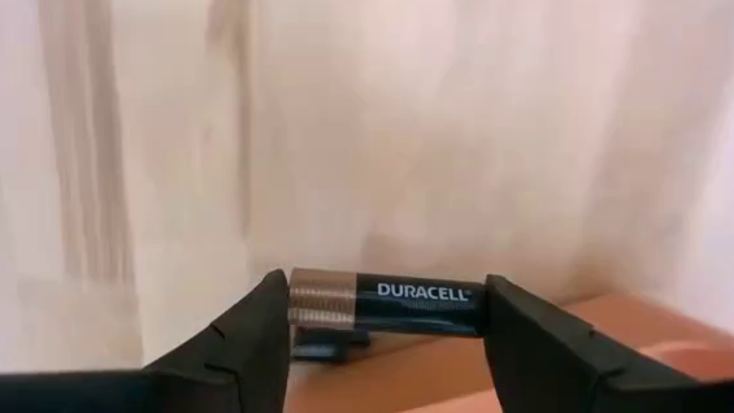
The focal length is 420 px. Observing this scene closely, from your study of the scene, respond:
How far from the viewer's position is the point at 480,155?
0.167m

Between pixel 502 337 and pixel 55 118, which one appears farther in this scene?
pixel 55 118

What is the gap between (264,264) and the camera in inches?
6.71

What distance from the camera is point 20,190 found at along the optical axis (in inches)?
6.04

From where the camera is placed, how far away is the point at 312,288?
0.304 feet

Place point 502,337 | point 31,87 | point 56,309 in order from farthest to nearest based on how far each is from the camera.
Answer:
point 56,309 > point 31,87 > point 502,337

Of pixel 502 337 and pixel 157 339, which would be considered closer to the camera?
pixel 502 337

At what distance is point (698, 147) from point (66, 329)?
10.74 inches

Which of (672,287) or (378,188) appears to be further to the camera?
(672,287)

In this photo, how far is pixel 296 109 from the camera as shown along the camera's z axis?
156mm

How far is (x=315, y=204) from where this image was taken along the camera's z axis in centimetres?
16.6

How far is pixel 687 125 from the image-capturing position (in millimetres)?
171

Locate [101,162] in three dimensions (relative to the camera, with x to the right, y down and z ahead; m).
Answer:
(-0.100, -0.016, 0.154)

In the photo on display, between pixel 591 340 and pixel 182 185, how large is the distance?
0.144m

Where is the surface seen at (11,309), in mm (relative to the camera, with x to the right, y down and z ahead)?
(-148, 43, 166)

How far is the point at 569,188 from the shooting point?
0.174 metres

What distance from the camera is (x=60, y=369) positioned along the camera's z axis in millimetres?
175

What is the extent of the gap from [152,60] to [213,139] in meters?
0.034

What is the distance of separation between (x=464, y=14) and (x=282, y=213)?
3.92 inches

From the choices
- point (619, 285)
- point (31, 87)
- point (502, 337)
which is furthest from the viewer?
point (619, 285)

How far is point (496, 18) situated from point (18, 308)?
0.221 m

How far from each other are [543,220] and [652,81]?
0.066 m

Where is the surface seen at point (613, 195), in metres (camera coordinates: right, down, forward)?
(0.102, -0.004, 0.176)
